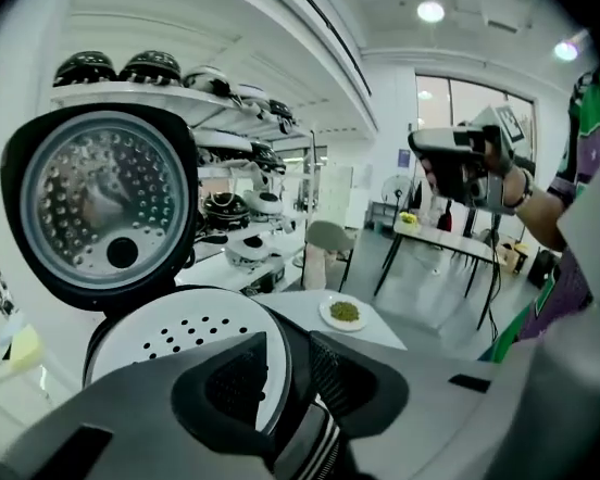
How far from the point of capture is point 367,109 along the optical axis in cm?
278.1

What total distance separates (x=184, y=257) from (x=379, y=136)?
522.0 cm

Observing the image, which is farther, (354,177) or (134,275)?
(354,177)

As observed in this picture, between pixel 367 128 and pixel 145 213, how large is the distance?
4.320m

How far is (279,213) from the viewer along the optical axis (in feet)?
4.848

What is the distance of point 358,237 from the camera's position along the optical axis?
3665mm

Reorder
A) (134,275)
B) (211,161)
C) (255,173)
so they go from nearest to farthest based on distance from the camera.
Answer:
(134,275) → (211,161) → (255,173)

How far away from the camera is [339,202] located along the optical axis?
4581 millimetres

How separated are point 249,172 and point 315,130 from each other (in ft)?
15.106

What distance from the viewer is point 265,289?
5.730 ft

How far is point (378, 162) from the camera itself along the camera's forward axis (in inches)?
160.57

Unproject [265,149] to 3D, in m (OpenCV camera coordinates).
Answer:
(-0.254, -0.708, 1.180)

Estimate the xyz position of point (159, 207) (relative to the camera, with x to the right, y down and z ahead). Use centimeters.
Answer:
(-20.8, -5.2, 19.5)

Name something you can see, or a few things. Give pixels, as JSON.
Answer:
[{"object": "steamer tray", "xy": [171, 330]}]

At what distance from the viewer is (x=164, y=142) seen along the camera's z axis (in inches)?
6.50

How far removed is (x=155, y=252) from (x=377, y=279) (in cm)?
233.4

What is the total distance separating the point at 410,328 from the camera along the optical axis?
131.5cm

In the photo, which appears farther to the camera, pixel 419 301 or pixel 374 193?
pixel 374 193
